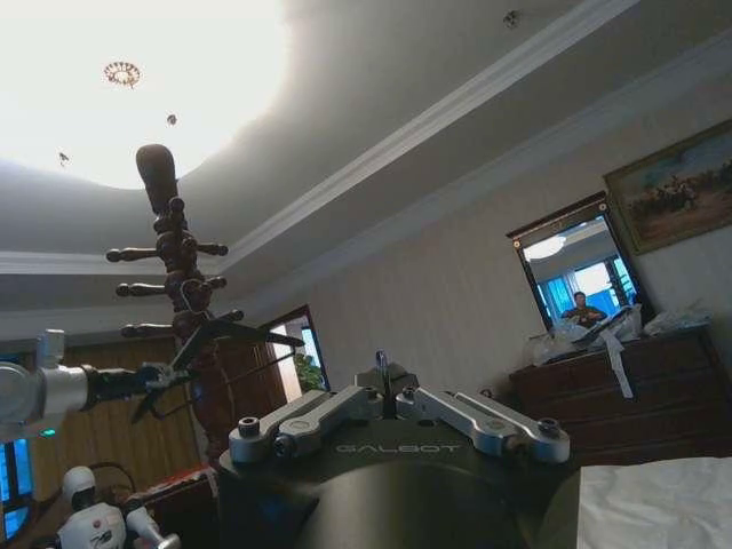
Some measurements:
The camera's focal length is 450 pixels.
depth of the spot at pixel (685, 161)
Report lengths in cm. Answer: 289.0 centimetres
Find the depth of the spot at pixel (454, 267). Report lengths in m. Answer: 3.921 metres
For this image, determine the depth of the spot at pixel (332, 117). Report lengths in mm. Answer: 2658 millimetres
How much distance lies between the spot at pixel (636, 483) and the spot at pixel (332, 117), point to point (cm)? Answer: 228.9 centimetres
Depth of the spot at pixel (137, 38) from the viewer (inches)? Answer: 67.5 inches
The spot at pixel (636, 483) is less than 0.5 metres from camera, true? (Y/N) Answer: N
